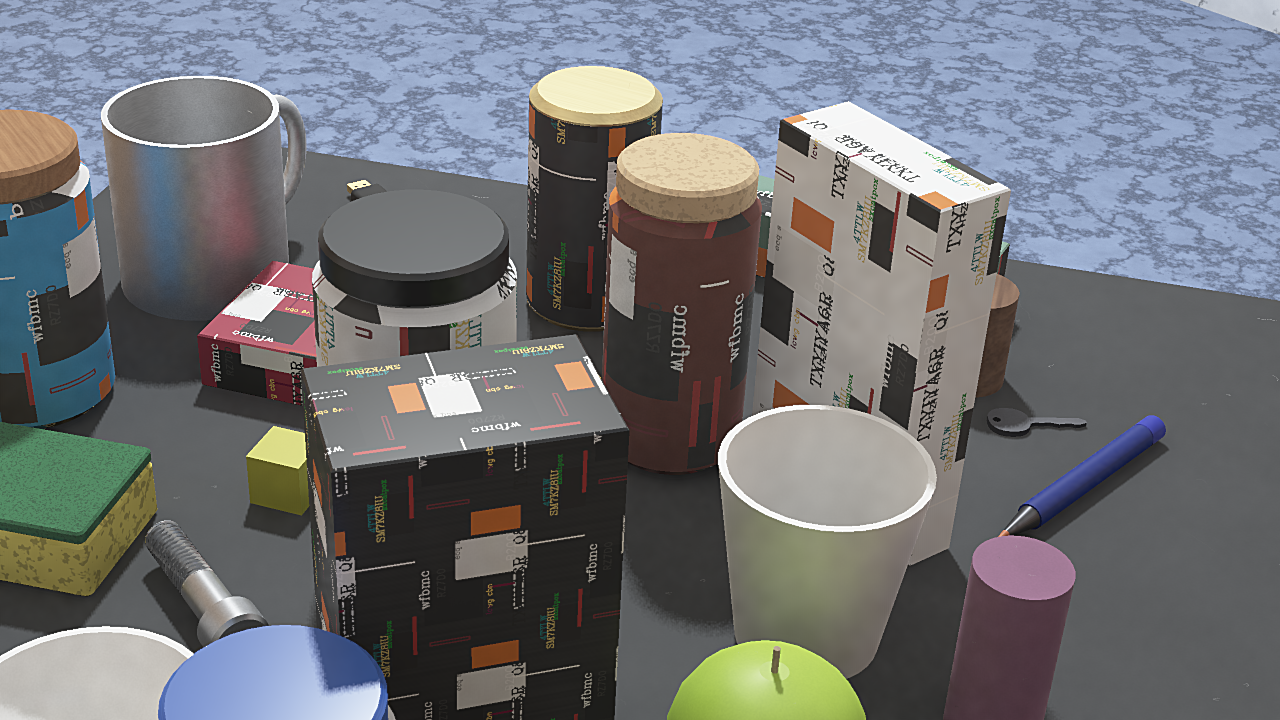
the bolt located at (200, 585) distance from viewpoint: 70.6 cm
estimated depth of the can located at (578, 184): 87.3 cm
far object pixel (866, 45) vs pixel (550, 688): pixel (866, 45)
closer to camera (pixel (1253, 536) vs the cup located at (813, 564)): the cup located at (813, 564)
